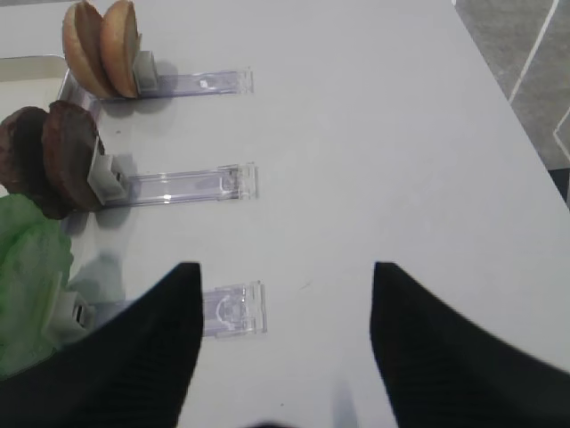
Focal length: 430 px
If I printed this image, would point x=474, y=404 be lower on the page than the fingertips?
Yes.
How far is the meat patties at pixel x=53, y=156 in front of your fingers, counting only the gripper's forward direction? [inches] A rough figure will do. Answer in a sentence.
The forward offset of the meat patties at pixel x=53, y=156 from the gripper's fingertips along the tool axis is 8 in.
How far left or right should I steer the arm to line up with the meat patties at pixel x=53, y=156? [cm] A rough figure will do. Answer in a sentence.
I need to move sideways to line up with the meat patties at pixel x=53, y=156, and the move is 17 cm left.
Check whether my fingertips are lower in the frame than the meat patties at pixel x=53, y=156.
Yes.
